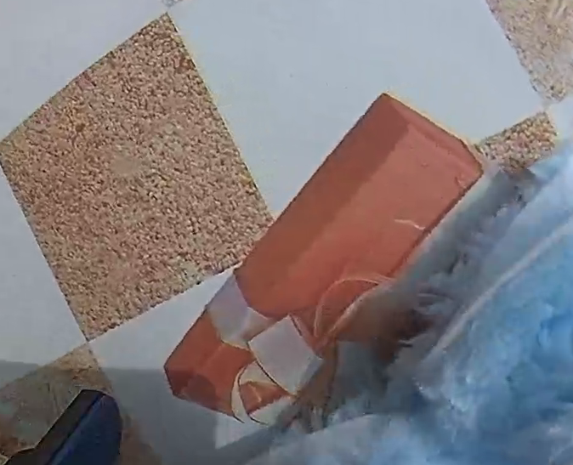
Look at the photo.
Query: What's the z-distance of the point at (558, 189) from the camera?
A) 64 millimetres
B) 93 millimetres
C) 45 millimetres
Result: B
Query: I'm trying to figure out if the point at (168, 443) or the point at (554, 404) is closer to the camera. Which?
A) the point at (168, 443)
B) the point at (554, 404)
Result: B
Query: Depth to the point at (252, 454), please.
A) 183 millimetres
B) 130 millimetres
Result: B
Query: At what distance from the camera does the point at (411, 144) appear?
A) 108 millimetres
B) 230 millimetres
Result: A
